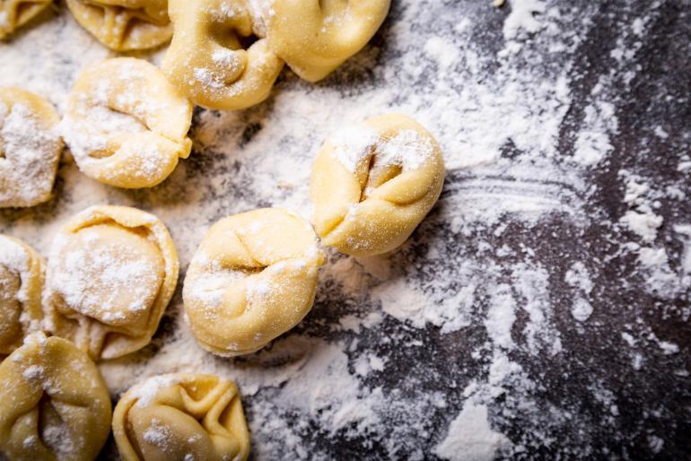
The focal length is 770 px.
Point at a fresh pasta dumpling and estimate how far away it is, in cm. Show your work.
Location: (110, 279)
Endpoints: (89, 354), (128, 207)
Size in pixels = √((128 − 89)² + (354 − 207)²) = 152 px
Physical size ≈ 3.9 cm
Distance = focal length × physical size / size in pixels = 770 × 3.9 / 152 = 19.8 cm
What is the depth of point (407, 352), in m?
0.199
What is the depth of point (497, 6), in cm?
19.9
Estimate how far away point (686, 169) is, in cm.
18.8
